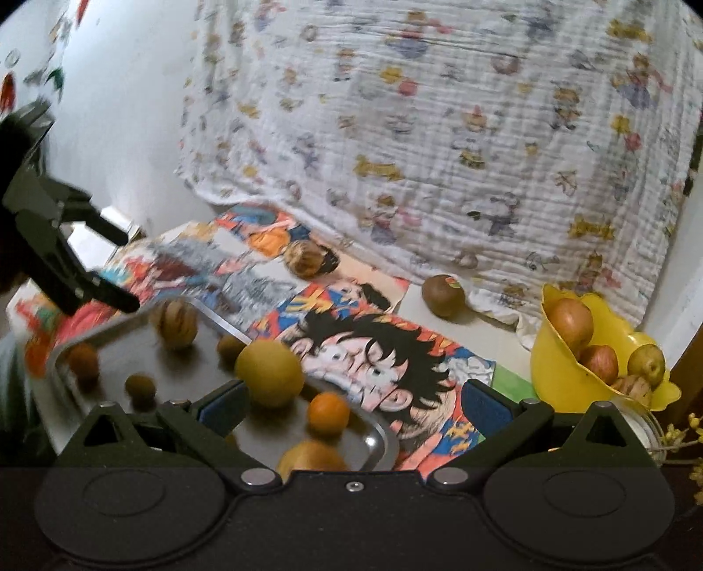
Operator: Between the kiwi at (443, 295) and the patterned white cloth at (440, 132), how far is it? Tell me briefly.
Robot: Somewhere around 22.2 centimeters.
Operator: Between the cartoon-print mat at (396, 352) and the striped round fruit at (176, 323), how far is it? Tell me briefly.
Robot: Somewhere around 23.3 centimeters.
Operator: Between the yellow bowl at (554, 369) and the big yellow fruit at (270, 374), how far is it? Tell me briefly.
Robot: Somewhere around 27.6 centimeters.
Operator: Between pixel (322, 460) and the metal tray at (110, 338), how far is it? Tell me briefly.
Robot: Somewhere around 25.8 centimeters.
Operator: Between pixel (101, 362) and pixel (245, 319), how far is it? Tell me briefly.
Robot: Somewhere around 17.3 centimeters.
